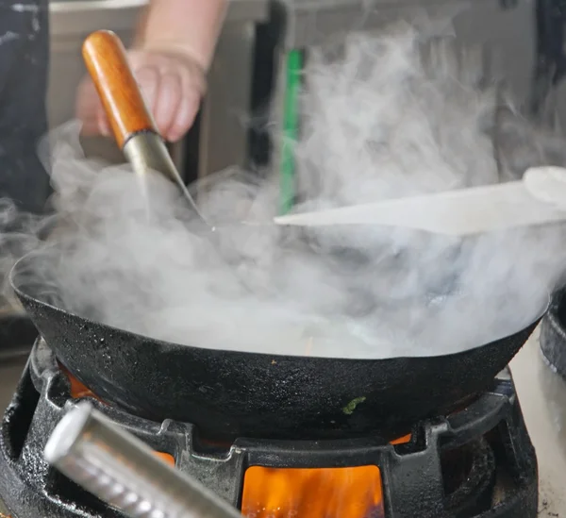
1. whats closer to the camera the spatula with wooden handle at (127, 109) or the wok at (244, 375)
the wok
